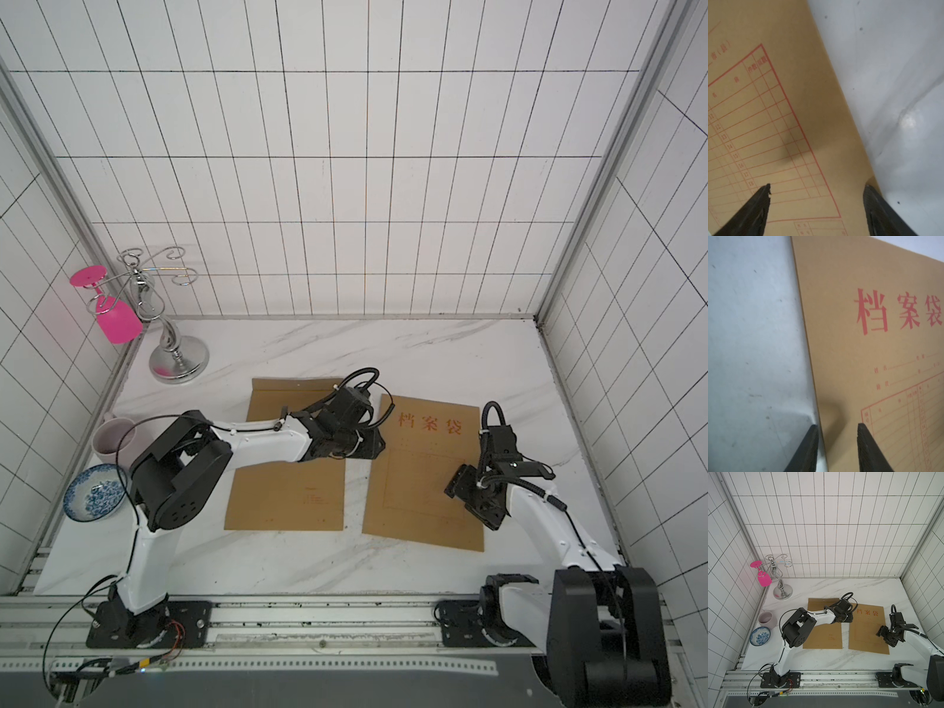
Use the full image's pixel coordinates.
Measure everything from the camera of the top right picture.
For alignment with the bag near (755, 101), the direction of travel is left.
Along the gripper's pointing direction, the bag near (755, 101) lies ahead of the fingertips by 35 millimeters.
